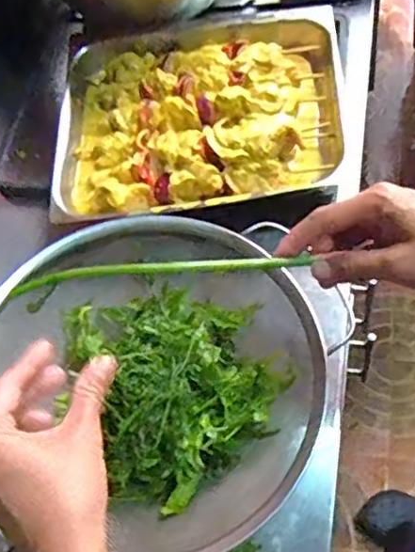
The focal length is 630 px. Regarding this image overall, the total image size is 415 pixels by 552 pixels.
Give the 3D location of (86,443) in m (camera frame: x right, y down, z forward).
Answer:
(-0.065, 0.090, 0.342)

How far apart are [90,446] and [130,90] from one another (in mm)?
406

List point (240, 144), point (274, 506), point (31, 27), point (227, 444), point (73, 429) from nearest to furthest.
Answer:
1. point (73, 429)
2. point (274, 506)
3. point (227, 444)
4. point (240, 144)
5. point (31, 27)

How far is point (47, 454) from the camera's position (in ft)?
1.09

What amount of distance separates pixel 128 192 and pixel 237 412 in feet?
0.73

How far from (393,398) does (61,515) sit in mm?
1094

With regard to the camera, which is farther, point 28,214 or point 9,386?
point 28,214

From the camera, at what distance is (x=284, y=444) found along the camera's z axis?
464 mm

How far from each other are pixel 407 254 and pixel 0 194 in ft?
1.51

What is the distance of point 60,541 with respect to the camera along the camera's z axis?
30.7cm

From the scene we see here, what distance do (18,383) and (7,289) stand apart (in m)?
0.16

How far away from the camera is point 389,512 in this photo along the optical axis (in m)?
1.18

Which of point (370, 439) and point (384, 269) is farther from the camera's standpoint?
point (370, 439)

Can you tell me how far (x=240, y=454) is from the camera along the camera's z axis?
1.614 ft

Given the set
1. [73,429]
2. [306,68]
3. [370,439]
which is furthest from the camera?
[370,439]

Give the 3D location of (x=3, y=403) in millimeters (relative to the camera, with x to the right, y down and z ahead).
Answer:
(-110, 69, 347)

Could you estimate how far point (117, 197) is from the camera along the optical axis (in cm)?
57.6

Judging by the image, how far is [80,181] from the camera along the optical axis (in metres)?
0.62

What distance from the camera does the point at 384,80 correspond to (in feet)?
5.14

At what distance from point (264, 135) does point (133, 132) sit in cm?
14.2

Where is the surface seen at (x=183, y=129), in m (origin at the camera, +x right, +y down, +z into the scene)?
(-0.023, -0.144, 0.616)

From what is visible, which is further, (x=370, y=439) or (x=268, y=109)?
(x=370, y=439)

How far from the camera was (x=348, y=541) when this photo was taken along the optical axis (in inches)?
46.55
